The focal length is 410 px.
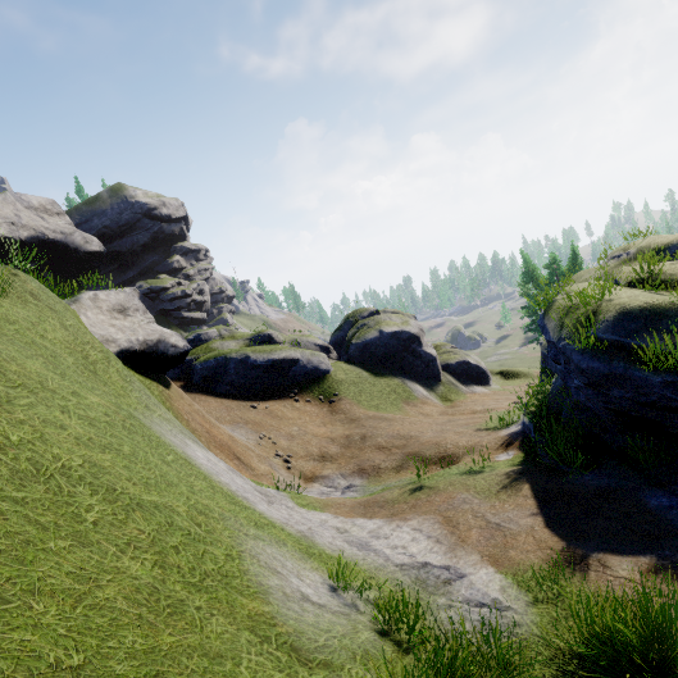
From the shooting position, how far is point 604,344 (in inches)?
292

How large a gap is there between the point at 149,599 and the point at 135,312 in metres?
9.73

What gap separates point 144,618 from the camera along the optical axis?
3.00 metres

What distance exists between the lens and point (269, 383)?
65.1 feet

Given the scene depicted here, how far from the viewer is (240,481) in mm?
8506

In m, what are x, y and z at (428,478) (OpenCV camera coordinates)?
(2.22, 3.48, 9.84)

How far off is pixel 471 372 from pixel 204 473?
24.0 m

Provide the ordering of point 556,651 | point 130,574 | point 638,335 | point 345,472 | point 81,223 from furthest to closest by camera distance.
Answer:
point 81,223 → point 345,472 → point 638,335 → point 556,651 → point 130,574

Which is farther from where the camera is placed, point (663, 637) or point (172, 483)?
point (172, 483)

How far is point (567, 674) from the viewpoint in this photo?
13.1ft

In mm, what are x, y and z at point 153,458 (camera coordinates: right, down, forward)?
(-2547, 1665, 5678)

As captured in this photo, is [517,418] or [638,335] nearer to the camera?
[638,335]

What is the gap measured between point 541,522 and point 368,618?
11.5 ft

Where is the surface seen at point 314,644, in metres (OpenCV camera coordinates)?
(-0.24, 3.11, 4.01)

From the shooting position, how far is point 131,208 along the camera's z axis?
60.2 metres

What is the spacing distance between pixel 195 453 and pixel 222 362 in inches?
465

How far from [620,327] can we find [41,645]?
28.6 feet

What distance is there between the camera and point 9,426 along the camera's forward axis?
415cm

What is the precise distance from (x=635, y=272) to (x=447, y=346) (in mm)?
18822

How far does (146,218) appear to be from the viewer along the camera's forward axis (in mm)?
60920

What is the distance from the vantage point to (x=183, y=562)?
3.93 meters

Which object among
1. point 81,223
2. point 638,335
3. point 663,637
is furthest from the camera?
point 81,223

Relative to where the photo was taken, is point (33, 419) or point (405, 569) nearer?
point (33, 419)
